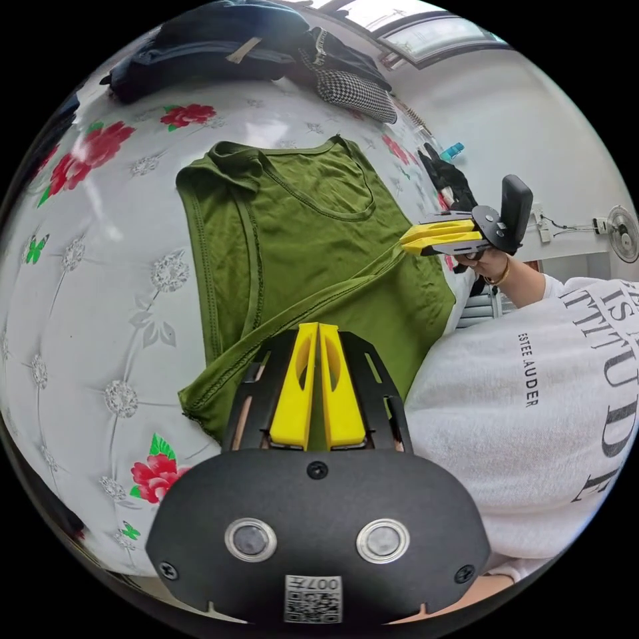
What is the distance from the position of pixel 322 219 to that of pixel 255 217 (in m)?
0.086

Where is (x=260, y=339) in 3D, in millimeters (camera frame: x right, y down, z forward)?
(-54, 12, 163)

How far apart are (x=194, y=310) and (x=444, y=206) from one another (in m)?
0.918

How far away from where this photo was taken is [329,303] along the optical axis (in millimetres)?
201

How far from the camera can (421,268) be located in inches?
13.60

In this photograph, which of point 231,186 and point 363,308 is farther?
point 363,308

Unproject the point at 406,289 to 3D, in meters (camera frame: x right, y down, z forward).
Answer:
(0.146, -0.062, 0.302)

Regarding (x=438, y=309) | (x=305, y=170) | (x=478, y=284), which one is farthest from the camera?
(x=478, y=284)

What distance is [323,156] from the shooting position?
231 millimetres

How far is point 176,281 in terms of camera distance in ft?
0.431

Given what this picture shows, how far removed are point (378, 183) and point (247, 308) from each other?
34.1 centimetres

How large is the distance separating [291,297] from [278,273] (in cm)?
2.7

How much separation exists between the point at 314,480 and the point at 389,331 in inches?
9.75

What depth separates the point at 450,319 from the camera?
433 millimetres

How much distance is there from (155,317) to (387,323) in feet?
0.909

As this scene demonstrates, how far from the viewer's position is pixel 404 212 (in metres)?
0.346

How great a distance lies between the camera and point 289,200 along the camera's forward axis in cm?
19.0

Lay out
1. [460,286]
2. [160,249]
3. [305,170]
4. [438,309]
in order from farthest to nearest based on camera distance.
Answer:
[460,286]
[438,309]
[305,170]
[160,249]

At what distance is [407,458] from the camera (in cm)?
4.7

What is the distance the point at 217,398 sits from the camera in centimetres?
13.2

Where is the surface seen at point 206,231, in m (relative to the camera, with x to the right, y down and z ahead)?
(-0.107, -0.087, 0.143)

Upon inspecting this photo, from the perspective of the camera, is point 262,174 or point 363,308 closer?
point 262,174
